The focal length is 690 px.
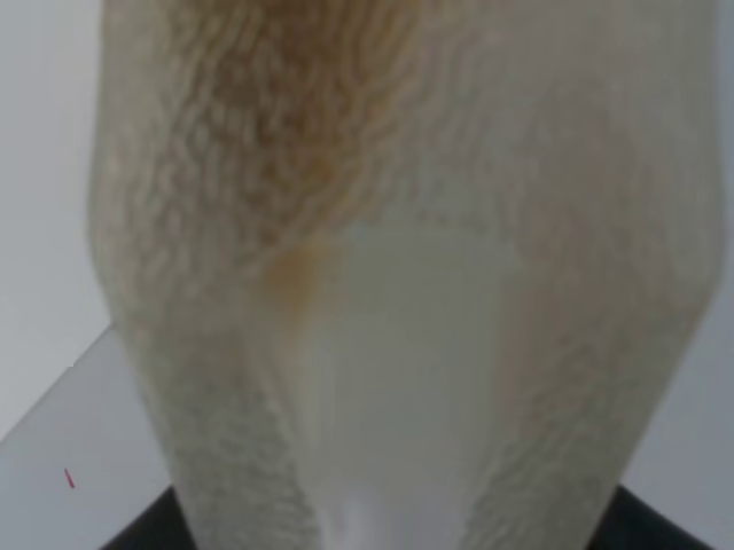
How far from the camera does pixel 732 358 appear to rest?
0.259m

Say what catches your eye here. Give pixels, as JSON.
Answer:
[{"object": "translucent bottle", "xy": [401, 288]}]
